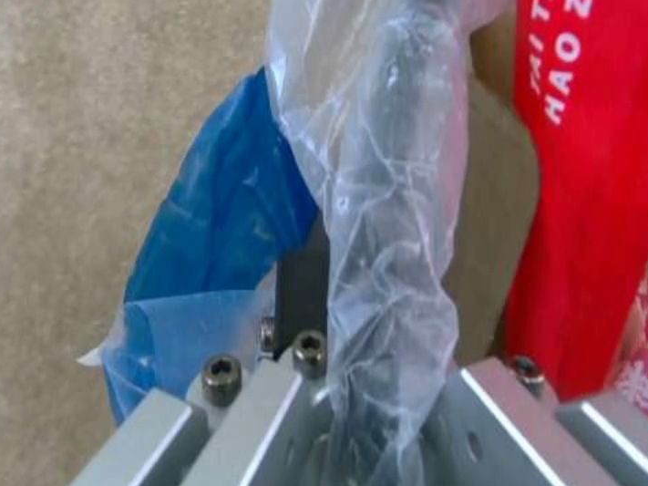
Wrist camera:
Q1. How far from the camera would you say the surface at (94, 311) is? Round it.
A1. That's 39 cm.

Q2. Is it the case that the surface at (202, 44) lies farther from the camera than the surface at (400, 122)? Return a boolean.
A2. True

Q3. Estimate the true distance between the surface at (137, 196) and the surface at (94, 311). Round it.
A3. I'd say 9 cm.

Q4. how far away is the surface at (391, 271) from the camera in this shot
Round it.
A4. Its depth is about 10 cm.

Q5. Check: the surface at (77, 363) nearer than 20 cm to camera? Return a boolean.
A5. False

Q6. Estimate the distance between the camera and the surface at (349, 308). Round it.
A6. It's roughly 10 cm from the lens.

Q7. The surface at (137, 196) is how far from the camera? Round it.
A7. I'd say 43 cm.

